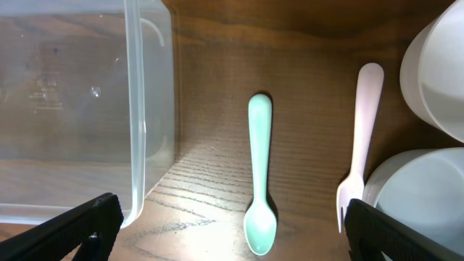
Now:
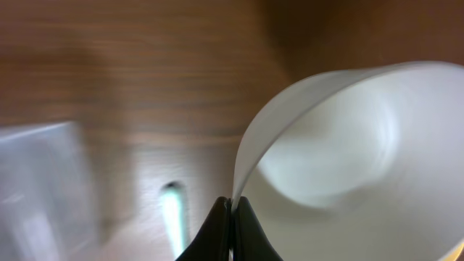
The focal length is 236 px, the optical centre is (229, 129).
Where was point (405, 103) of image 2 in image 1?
out of view
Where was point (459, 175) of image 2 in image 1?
out of view
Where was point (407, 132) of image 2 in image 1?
out of view
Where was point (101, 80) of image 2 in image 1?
out of view
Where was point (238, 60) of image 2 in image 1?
out of view
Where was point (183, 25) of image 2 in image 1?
out of view
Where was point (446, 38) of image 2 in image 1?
out of view
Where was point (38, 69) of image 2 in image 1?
out of view
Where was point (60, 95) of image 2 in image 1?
out of view
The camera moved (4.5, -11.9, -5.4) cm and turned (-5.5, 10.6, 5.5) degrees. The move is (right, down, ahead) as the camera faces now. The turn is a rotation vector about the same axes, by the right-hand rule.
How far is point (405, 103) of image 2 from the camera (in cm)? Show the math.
Match in image 1: out of view, so can't triangulate
Depth by eye ~ 12.0 cm
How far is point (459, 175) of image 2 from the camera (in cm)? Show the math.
Match in image 1: out of view, so can't triangulate
Depth by eye ~ 11.9 cm
